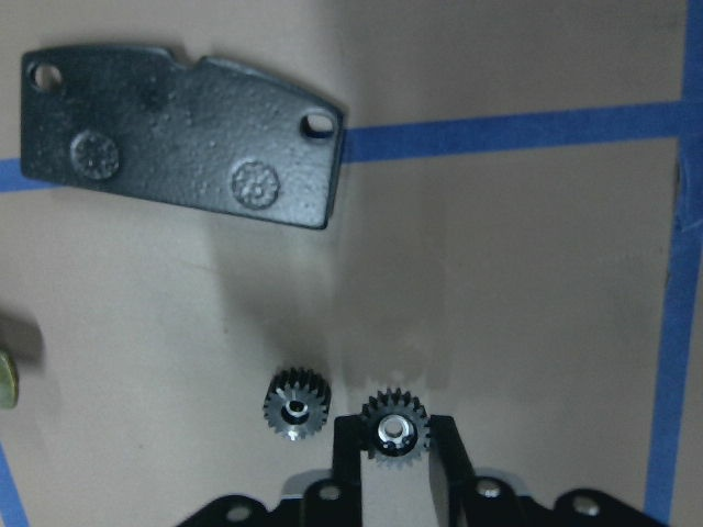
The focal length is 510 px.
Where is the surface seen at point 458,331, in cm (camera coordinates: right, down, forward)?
(3.4, 2.2, 16.9)

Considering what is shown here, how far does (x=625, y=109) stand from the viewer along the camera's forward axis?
0.147 m

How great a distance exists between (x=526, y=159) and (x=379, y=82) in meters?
0.049

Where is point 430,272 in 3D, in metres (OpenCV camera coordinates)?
(0.024, 0.002, 0.163)

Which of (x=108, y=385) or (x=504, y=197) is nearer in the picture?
(x=504, y=197)

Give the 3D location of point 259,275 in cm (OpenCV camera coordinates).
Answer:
(-3.0, 0.3, 16.4)

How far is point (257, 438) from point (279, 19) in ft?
0.451

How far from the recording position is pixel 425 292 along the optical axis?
0.165 m

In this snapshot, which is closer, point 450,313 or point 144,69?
point 144,69

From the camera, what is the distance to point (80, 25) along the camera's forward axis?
5.62 inches

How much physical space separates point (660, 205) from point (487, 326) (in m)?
0.064

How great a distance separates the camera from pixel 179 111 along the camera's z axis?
139mm

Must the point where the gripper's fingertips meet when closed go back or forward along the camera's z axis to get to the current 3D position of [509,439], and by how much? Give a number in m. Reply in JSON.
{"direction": "forward", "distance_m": 0.021}

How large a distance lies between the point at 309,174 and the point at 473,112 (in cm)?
5.1

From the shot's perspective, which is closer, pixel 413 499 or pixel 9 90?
pixel 9 90

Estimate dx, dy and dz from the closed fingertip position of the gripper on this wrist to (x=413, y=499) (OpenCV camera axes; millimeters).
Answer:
(9, 29, 29)

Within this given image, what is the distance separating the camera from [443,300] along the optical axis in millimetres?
166

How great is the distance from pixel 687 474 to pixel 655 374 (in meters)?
0.045

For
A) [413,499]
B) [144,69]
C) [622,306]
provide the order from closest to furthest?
[144,69], [622,306], [413,499]

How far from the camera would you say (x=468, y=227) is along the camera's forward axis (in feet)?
0.520

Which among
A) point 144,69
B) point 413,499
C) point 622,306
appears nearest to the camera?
point 144,69

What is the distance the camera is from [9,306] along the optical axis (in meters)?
0.168

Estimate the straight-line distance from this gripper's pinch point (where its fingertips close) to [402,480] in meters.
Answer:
0.034

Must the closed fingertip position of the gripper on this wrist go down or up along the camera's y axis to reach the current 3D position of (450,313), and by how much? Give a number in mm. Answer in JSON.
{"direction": "up", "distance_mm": 42}

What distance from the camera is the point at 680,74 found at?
0.144 meters

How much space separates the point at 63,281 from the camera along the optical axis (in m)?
0.166

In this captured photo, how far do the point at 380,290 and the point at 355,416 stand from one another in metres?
0.040
